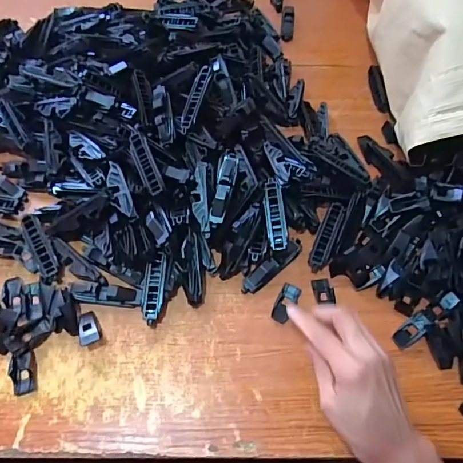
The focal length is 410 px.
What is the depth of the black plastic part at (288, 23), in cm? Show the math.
Opposite edges: (288, 5), (286, 42)
True size: about 5.7 cm
Size in pixels = sqrt((288 - 286)^2 + (42 - 5)^2) = 37 px
Distance = focal length * true size / size in pixels = 410 * 5.7 / 37 = 63.2 cm
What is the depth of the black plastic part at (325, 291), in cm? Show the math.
Opposite edges: (323, 278), (323, 304)
True size: about 2.6 cm
Size in pixels = 304 - 278 = 26 px
Distance = focal length * true size / size in pixels = 410 * 2.6 / 26 = 41.0 cm
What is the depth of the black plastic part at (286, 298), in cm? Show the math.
Opposite edges: (294, 285), (276, 321)
True size: about 4.1 cm
Size in pixels = sqrt((294 - 276)^2 + (321 - 285)^2) = 40 px
Distance = focal length * true size / size in pixels = 410 * 4.1 / 40 = 42.0 cm
